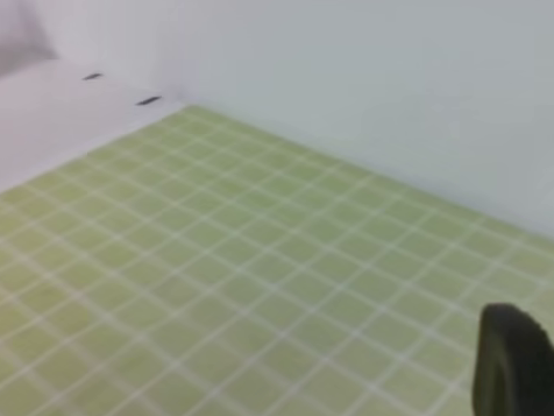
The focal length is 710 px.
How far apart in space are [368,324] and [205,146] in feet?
1.24

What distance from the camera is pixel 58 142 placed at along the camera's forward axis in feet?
3.07

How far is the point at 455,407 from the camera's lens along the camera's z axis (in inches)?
20.53

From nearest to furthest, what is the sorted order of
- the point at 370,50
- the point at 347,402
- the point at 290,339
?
the point at 347,402 → the point at 290,339 → the point at 370,50

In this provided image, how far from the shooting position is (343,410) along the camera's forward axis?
1.723 ft

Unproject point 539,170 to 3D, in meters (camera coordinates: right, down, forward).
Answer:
(0.249, -0.035, 0.669)

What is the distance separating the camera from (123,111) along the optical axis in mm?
1008

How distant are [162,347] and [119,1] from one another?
59.6 centimetres

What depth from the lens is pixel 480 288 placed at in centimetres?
63.2

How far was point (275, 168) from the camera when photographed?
0.83 metres

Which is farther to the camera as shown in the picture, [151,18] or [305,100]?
[151,18]

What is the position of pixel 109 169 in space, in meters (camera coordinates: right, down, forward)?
(-0.200, -0.046, 0.855)

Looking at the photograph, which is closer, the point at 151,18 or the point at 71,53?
the point at 151,18

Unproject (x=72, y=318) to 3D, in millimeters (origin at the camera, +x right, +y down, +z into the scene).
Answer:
(-179, 97, 631)

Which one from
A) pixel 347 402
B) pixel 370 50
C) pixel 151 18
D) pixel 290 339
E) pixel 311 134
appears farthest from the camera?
pixel 151 18

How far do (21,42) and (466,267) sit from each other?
3.035 ft

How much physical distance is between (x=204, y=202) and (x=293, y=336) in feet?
0.78

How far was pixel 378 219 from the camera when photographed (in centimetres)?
73.1

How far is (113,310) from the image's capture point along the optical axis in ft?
2.08

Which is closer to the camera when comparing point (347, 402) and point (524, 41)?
point (347, 402)

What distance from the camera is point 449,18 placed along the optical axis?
66.1 cm

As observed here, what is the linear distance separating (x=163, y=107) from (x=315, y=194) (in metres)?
0.33

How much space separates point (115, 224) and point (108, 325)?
161 mm
